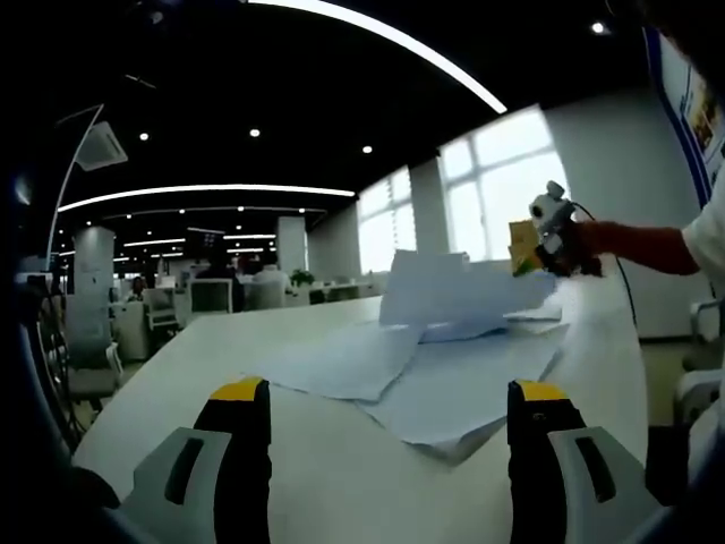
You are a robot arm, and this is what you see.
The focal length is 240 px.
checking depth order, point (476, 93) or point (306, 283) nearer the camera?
Point (476, 93)

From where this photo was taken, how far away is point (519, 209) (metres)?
About 2.36 m

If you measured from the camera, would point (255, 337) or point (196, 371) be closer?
Point (196, 371)

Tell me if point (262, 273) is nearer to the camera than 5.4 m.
Yes

